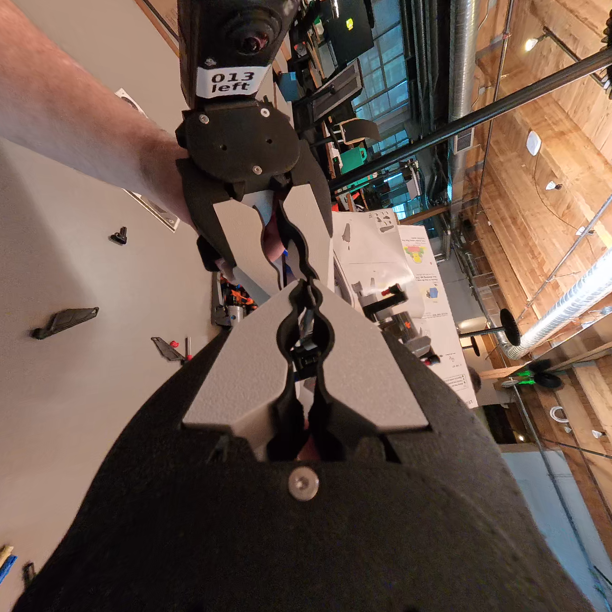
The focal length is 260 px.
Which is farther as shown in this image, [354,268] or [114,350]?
[354,268]

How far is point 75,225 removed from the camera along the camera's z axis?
0.903 ft

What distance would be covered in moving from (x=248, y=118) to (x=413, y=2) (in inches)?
277.29

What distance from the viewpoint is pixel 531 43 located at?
3228 millimetres

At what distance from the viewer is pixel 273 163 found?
167mm

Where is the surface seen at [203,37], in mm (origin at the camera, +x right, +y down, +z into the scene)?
(-43, -112, 107)

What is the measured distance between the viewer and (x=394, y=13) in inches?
188.64

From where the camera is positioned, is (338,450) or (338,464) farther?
(338,450)

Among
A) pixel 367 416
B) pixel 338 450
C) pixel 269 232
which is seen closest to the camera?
pixel 367 416

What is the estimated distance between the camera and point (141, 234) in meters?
0.344

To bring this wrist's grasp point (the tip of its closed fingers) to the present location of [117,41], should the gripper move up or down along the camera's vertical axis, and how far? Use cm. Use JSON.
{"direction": "up", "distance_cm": 38.6}

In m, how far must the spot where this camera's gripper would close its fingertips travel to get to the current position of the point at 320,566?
0.125

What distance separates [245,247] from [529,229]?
5.601 meters

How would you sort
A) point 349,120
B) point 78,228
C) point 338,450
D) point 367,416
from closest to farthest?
point 367,416 → point 338,450 → point 78,228 → point 349,120

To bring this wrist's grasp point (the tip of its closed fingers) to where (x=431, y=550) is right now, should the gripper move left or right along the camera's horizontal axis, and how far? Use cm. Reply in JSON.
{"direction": "right", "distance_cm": 2.0}

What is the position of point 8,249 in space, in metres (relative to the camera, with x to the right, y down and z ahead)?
(-0.258, -0.049, 0.223)

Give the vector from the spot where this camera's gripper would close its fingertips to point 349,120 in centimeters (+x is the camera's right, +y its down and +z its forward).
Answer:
(49.3, -207.6, 273.9)

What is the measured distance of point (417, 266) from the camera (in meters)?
0.599

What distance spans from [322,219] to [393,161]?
3.539 feet

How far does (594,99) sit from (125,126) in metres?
4.862

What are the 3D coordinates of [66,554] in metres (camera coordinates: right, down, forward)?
(-0.041, 0.042, 0.044)

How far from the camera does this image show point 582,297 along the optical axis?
2736 mm

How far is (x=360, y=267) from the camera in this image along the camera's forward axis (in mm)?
504

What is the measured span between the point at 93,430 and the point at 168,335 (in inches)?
5.04

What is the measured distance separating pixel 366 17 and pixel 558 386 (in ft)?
24.869

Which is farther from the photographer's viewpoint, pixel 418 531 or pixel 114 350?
pixel 114 350

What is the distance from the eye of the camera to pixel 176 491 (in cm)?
4.8
